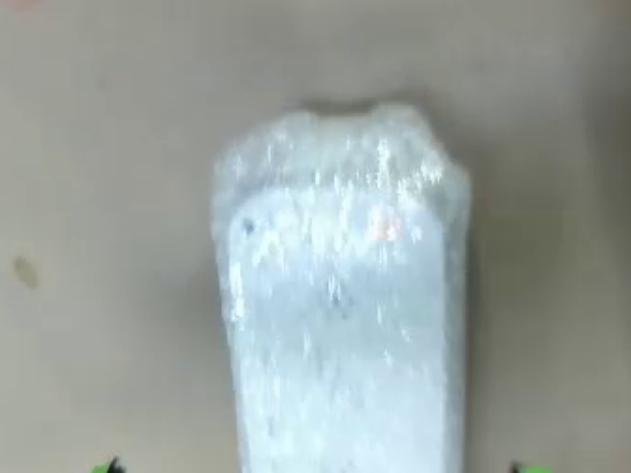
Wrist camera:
depth order the surface at (x=344, y=184) vs the surface at (x=468, y=312) - farther ... The surface at (x=468, y=312)
the surface at (x=316, y=74) observed depth ... 25 centimeters
the surface at (x=4, y=428) or the surface at (x=389, y=233) nearer camera ... The surface at (x=389, y=233)
range to the surface at (x=481, y=306) ... 25 centimeters
camera-to-surface at (x=365, y=59) distance ... 24 centimeters
Euclidean distance the surface at (x=468, y=312) to the surface at (x=4, y=428) ... 25 centimeters
the surface at (x=481, y=306) to the surface at (x=389, y=233) dist ... 7 centimeters
